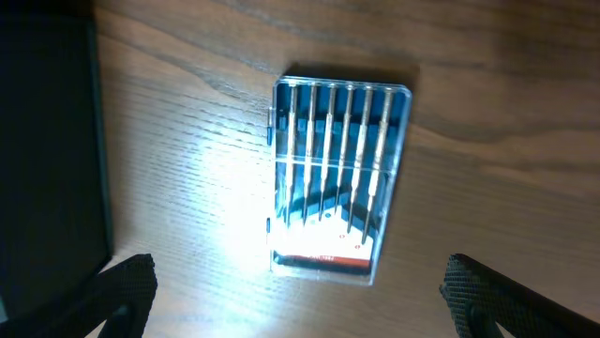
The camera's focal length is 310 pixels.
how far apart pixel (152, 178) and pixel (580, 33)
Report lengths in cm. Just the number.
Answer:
25.4
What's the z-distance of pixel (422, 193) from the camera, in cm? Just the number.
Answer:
18.8
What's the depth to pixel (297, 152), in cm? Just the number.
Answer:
18.7
